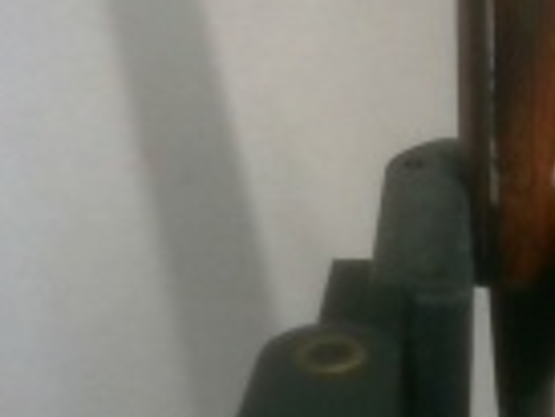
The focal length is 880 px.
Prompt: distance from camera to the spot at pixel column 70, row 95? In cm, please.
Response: Approximately 15.7cm

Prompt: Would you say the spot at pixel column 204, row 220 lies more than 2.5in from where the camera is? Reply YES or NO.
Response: YES

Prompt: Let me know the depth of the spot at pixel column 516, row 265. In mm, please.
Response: Approximately 87mm

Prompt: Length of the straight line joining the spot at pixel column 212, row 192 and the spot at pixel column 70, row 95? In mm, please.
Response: Approximately 29mm

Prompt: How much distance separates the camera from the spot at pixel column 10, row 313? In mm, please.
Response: Approximately 145mm

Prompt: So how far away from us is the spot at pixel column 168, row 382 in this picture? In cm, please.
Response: Approximately 14.5cm

